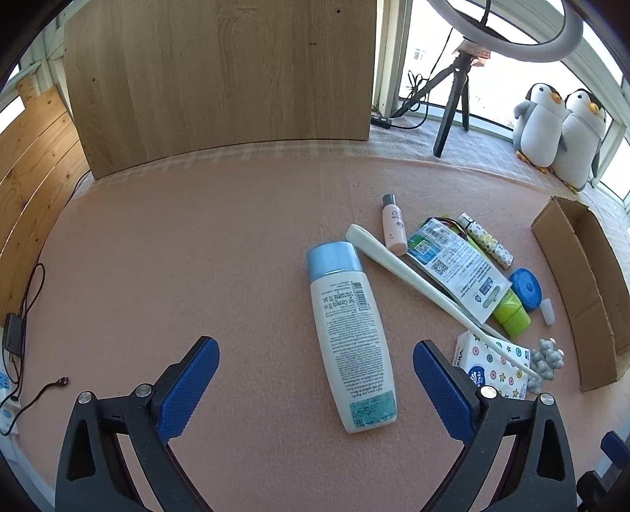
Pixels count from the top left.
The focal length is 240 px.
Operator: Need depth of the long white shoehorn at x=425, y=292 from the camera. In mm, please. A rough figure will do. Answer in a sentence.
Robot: The camera is 201 mm from the long white shoehorn at x=425, y=292.
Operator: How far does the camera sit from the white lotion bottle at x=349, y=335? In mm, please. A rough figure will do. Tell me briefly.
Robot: Around 170 mm.
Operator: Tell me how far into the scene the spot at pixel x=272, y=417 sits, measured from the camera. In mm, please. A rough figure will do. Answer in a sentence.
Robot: That's 165 mm.
